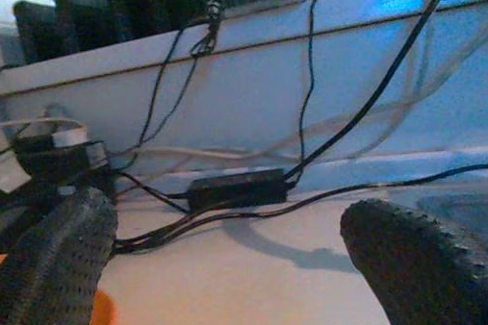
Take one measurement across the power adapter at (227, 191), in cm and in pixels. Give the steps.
Actual size ≈ 13.2 cm
Opposite edges: (185, 197), (287, 185)
Size in pixels = √((287 − 185)² + (197 − 185)²) = 103 px
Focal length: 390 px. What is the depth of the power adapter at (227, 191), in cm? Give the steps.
Distance = focal length × actual size / size in pixels = 390 × 13.2 / 103 = 50.0 cm
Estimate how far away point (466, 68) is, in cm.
42.0
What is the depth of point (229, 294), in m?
0.32
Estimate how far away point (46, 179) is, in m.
0.53
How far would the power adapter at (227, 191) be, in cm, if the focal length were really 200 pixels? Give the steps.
Distance = focal length × actual size / size in pixels = 200 × 13.2 / 103 = 25.6 cm
